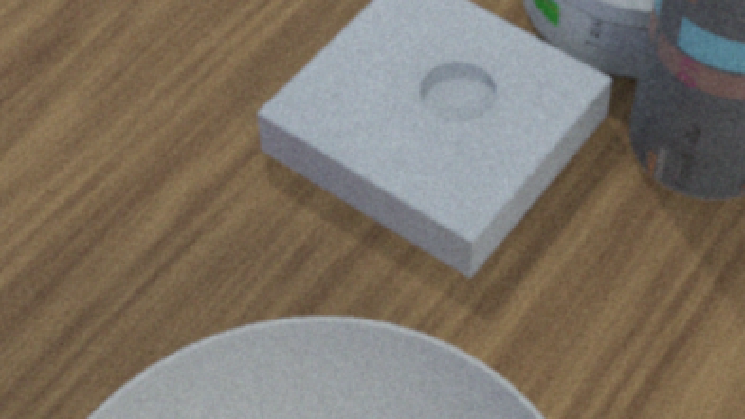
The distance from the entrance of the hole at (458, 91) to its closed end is 0.5 cm.
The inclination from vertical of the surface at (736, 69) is 0 degrees.
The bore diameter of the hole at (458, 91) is 2.6 cm.
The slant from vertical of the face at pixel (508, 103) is 90 degrees.
